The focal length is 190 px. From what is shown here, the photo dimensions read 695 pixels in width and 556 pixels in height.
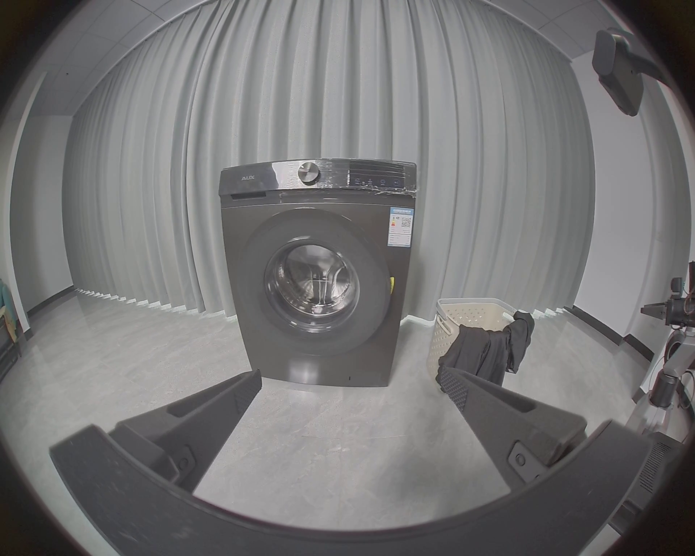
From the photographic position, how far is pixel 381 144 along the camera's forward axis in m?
0.849

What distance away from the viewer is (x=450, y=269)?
3.734ft

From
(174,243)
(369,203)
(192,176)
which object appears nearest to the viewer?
(369,203)

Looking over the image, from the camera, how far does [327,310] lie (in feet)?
2.112

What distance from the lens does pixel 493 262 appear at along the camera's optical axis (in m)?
1.073

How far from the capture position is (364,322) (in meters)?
0.560

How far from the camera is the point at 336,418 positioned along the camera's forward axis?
0.589 m

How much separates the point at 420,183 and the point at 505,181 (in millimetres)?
626

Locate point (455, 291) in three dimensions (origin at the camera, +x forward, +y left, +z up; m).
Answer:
(1.143, -0.718, -0.095)

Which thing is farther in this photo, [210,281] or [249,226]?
[210,281]

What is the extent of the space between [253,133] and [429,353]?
153.2 cm

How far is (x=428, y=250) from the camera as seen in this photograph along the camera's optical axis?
1.100 metres

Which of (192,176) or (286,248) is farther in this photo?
(192,176)

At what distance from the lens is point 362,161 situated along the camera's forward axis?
1.488ft

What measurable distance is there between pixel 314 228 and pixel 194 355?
3.195ft

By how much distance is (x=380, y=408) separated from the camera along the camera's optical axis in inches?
24.80

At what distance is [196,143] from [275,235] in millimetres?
1088

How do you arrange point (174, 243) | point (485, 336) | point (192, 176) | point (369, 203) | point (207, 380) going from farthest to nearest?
point (174, 243) → point (192, 176) → point (207, 380) → point (485, 336) → point (369, 203)

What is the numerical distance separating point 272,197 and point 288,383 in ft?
2.385

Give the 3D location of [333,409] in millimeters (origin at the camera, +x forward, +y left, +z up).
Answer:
(626, 50, -502)

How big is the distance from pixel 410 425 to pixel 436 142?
1.401 meters

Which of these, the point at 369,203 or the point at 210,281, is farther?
the point at 210,281

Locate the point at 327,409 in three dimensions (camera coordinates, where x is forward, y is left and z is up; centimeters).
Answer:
(62.5, 7.6, -50.2)
